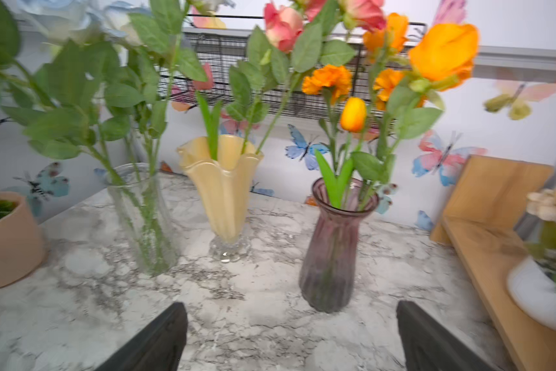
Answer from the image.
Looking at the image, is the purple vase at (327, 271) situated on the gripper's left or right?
Right.
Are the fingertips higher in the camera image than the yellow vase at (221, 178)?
No.
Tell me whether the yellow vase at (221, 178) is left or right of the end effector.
Left.
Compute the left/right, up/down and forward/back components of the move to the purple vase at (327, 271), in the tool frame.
6.3 cm to the right; 17.5 cm down; 19.9 cm forward.
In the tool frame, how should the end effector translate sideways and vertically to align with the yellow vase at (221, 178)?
10.6 cm to the left; 4.7 cm down.
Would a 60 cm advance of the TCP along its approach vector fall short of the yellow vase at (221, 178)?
No.
